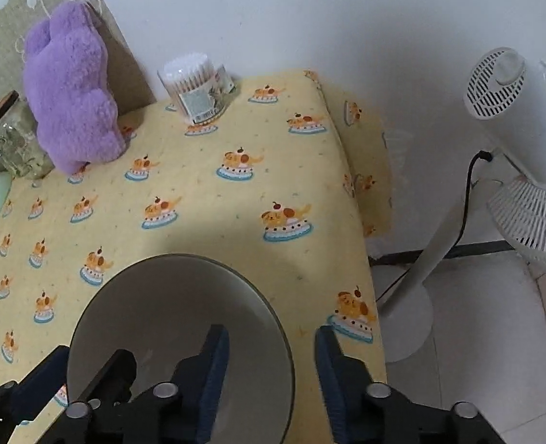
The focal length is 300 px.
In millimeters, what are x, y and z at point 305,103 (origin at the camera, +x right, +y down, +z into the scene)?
(34, -129, 303)

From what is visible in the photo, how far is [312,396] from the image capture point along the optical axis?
0.519 feet

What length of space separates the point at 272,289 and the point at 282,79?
0.263 metres

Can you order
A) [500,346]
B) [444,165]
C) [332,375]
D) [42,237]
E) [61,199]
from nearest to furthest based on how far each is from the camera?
[332,375]
[42,237]
[61,199]
[444,165]
[500,346]

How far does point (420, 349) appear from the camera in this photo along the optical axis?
30.09 inches

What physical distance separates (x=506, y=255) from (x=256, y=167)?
107.7 centimetres

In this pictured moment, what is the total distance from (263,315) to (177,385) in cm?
5.5

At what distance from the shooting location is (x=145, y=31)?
0.957 feet

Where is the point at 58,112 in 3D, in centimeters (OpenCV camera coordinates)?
(-23.7, -13.2, 25.4)

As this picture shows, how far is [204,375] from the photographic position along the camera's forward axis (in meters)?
0.082

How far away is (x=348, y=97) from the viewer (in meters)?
0.386

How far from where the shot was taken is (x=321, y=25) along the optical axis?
0.305 meters

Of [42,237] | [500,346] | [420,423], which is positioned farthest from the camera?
[500,346]

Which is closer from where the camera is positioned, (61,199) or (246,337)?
(246,337)

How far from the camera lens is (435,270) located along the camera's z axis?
2.901 ft

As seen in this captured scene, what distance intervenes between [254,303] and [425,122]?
0.443m

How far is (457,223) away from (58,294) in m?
0.518

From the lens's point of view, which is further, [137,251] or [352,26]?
[352,26]

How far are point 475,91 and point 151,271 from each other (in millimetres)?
342

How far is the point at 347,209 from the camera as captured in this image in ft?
0.761

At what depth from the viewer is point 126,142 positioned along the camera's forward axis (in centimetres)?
33.4

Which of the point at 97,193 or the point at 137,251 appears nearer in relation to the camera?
the point at 137,251

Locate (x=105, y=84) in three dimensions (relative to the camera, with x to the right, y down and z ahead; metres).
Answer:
(-0.196, -0.171, 0.286)
